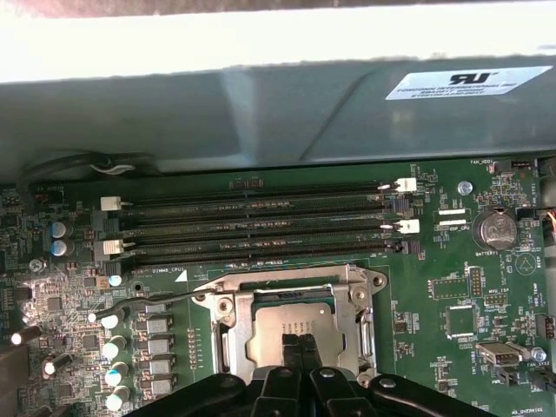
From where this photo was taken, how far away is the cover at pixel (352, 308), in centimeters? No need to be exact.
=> 18 cm
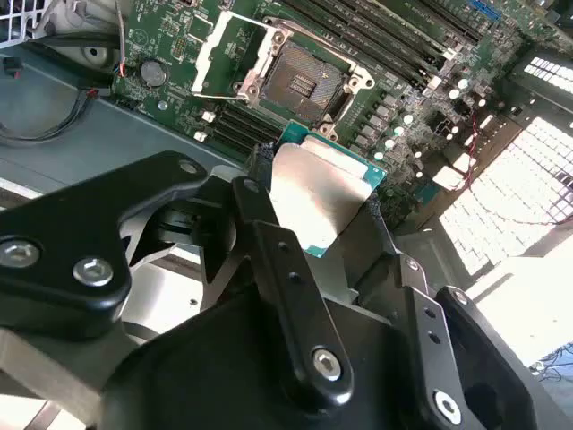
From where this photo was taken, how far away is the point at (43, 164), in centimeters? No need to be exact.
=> 22 cm
